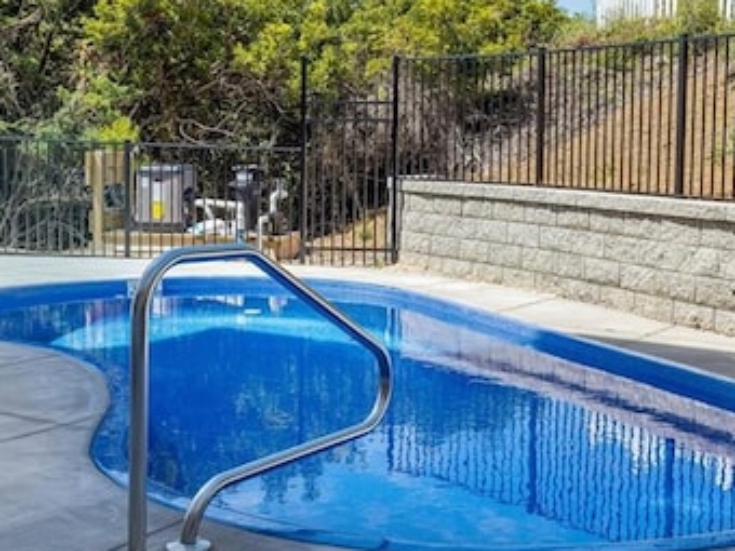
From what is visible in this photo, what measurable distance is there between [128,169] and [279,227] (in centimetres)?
331

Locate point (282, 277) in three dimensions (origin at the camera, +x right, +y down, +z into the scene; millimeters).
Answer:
(-278, 6, 3618)

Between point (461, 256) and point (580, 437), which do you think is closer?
point (580, 437)

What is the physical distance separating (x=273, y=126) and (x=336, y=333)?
8733 millimetres

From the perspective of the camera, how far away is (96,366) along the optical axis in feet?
23.1

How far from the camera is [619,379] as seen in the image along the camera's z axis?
22.7 feet

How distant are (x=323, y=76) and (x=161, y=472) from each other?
11.6 meters

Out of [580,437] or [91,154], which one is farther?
[91,154]

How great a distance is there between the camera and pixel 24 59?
1687 cm

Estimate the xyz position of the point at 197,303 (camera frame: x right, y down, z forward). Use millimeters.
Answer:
(-1563, 256, 10287)

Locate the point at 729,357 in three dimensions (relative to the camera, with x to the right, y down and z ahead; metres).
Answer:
(2.31, 0.53, 6.93)

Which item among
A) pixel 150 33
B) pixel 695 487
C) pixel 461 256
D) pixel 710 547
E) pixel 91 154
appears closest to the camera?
pixel 710 547

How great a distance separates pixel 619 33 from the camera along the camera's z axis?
15331 millimetres

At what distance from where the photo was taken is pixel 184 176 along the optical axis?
1273cm

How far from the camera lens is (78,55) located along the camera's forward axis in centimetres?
1721

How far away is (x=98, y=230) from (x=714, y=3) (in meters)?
8.90

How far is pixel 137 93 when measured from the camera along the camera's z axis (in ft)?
54.5

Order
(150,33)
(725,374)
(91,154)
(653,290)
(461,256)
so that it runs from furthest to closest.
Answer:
(150,33)
(91,154)
(461,256)
(653,290)
(725,374)

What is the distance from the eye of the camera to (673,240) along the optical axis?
810 centimetres

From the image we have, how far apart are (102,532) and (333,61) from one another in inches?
520

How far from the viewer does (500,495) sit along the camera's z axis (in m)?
5.03

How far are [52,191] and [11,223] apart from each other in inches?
28.8

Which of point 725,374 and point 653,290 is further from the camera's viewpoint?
point 653,290
